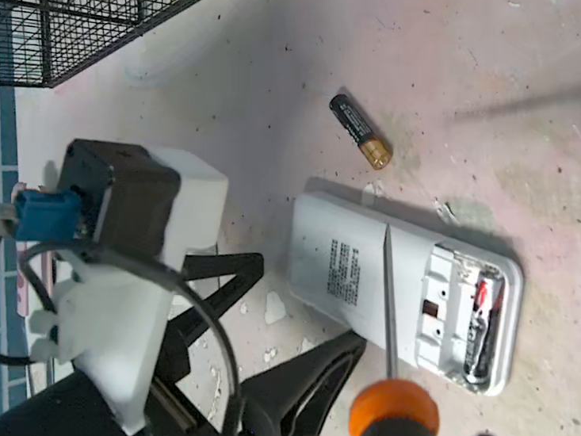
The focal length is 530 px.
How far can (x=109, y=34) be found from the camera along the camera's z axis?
48.6 centimetres

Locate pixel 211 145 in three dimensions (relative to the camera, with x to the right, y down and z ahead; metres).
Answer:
(-0.050, -0.047, 0.377)

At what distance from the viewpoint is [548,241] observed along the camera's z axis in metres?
0.194

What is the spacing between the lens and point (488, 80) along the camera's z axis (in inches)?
8.21

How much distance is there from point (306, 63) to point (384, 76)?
6.0 cm

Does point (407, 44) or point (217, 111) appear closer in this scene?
point (407, 44)

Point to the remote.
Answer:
[401,292]

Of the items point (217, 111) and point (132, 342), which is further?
point (217, 111)

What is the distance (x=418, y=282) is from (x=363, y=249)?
0.037 m

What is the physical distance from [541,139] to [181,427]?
6.54 inches

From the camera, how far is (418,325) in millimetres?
237

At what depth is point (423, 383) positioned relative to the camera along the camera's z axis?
0.249 metres

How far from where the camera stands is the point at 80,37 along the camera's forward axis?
0.537m

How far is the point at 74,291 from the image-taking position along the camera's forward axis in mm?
217

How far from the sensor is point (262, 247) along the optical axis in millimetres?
339

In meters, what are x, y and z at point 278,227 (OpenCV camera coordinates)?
(-0.004, 0.004, 0.326)

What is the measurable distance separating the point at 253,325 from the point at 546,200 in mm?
208

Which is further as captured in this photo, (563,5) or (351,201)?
(351,201)
